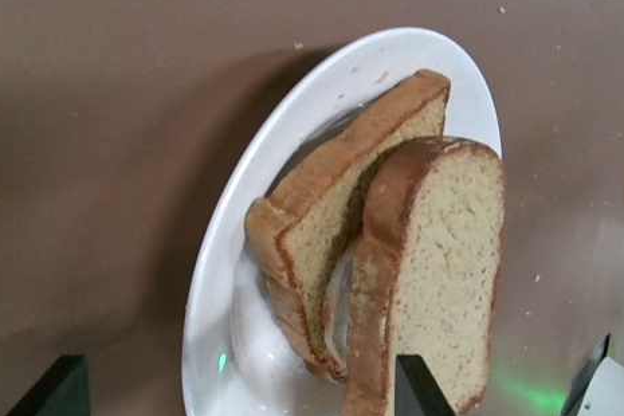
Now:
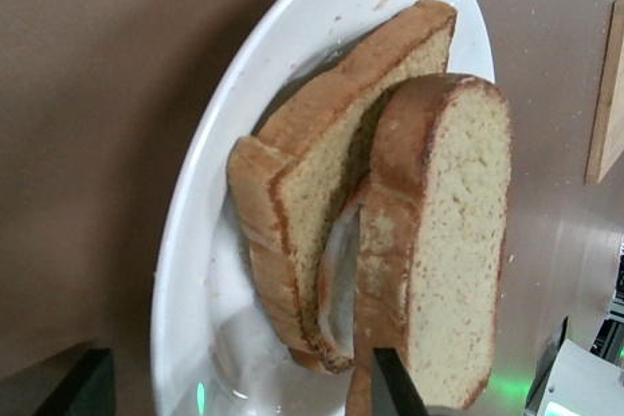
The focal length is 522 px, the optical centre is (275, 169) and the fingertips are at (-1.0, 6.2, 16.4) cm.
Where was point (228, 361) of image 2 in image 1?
[248, 367]
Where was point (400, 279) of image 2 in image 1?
[381, 315]
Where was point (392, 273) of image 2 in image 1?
[375, 309]
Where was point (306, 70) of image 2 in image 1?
[317, 133]
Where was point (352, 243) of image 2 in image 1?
[349, 280]
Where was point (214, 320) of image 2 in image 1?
[235, 330]
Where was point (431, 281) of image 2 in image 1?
[412, 314]
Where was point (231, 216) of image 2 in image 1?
[251, 254]
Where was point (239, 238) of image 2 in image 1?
[258, 270]
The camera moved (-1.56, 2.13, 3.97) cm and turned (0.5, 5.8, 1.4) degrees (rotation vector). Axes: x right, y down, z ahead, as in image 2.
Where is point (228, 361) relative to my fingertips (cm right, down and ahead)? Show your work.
Match in image 1: (248, 367)
Lens distortion: small
Corrected for the turn = (248, 367) rotated by (-0.5, -5.8, -1.4) degrees = (199, 376)
Disparity in x = 199 - 228 = -29 px
Pixels from centre = 199 - 275 = -76 px
Depth = (focal length × move right - pixels from centre × move ahead) / disparity = (522 × (-1.56) - (-76) × 3.97) / (-29) = (-814.32 - (-301.72)) / (-29) = -512.6 / (-29) = 17.7 cm
Right of the camera = (x - centre x) × depth / focal length = (228 - 275) × 17.7 / 522 = -1.6 cm
Down from the camera = (y - centre y) × depth / focal length = (361 - 169) × 17.7 / 522 = 6.5 cm
Offset = (right, down, depth) - fingertips = (-1.6, 6.5, 17.7) - (-1.0, 6.2, 16.4) = (-0.6, 0.3, 1.3) cm
Is that point where the fingertips would close? maybe
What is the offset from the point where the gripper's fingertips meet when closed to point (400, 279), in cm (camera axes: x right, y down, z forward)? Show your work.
Match in image 1: (381, 315)
Lens distortion: small
Corrected for the turn = (381, 315) rotated by (-0.5, -5.8, -1.4) degrees = (331, 316)
Disparity in x = 331 - 400 = -69 px
Pixels from centre = 331 - 275 = 56 px
Depth = (focal length × move right - pixels from centre × move ahead) / disparity = (522 × (-1.56) - 56 × 3.97) / (-69) = (-814.32 - 222.32) / (-69) = -1036.64 / (-69) = 15.0 cm
Right of the camera = (x - centre x) × depth / focal length = (400 - 275) × 15.0 / 522 = 3.6 cm
Down from the camera = (y - centre y) × depth / focal length = (279 - 169) × 15.0 / 522 = 3.2 cm
Offset = (right, down, depth) - fingertips = (3.6, 3.2, 15.0) - (-1.0, 6.2, 16.4) = (4.6, -3.0, -1.4) cm
Is that point where the fingertips would close? no
